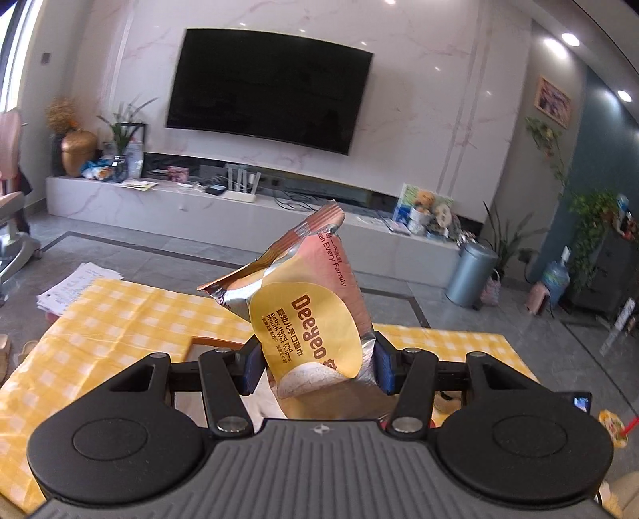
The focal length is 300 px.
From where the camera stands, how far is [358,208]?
1936mm

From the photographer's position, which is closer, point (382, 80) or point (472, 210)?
point (382, 80)

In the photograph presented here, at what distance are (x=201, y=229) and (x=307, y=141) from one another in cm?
81.9

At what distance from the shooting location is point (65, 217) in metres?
1.566

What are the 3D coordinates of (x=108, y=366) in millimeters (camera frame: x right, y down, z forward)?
(-356, 167, 389)

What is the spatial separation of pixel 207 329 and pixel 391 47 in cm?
186.3

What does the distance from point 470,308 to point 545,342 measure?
2.092ft

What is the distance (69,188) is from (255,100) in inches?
56.86

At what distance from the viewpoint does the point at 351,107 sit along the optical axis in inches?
60.96

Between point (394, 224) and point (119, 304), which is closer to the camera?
point (119, 304)

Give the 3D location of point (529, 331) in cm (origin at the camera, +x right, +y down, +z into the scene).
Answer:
(144.8, 44.3, 165.5)

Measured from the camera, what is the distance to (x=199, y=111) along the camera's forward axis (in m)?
1.511

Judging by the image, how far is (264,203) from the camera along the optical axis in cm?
170.6

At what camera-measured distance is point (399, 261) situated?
1.847 metres

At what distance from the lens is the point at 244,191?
1.787 m

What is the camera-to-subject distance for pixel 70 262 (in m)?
1.188

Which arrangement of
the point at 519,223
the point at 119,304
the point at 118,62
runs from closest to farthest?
the point at 119,304 < the point at 118,62 < the point at 519,223

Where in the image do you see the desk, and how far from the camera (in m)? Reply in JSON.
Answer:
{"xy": [120, 315], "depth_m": 0.503}
